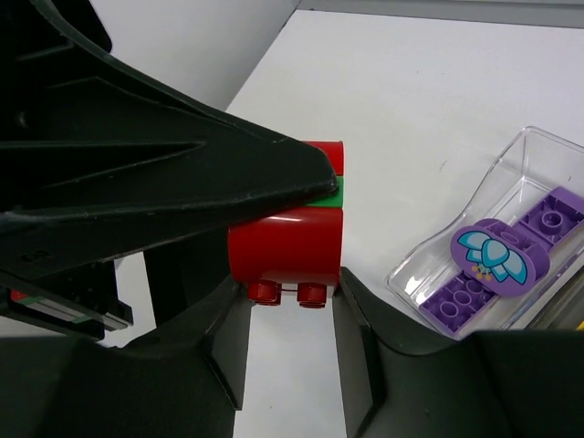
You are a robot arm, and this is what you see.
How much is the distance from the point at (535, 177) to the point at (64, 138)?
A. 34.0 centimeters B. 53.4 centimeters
A
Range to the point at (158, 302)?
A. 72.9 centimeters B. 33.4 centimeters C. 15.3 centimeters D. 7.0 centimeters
C
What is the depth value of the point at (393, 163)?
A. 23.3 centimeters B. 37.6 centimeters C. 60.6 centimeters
B
